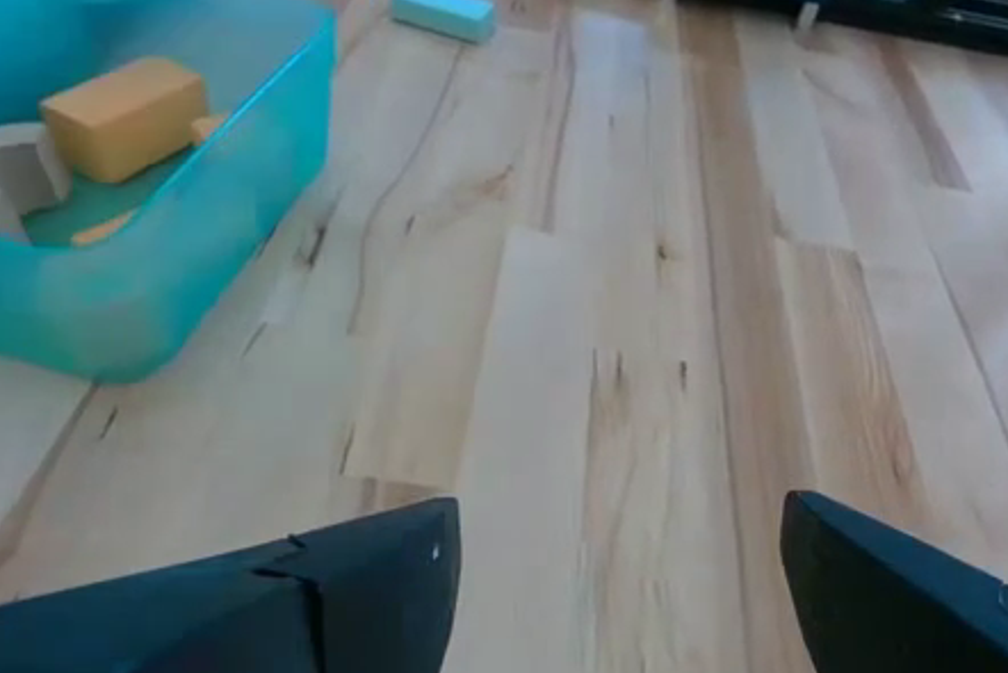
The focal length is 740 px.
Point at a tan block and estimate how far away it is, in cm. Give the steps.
Position in the image: (119, 119)
Edges: (111, 73), (149, 163)
Apparent size = sqrt((149 - 111)^2 + (163 - 73)^2) = 98 px
Real size ≈ 4.0 cm
Depth = focal length * real size / apparent size = 740 * 4.0 / 98 = 30.2 cm
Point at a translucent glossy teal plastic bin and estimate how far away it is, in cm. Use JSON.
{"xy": [87, 311], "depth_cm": 22.5}
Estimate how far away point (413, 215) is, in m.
0.344
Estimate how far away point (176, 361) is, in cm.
27.0
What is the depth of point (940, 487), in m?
0.285
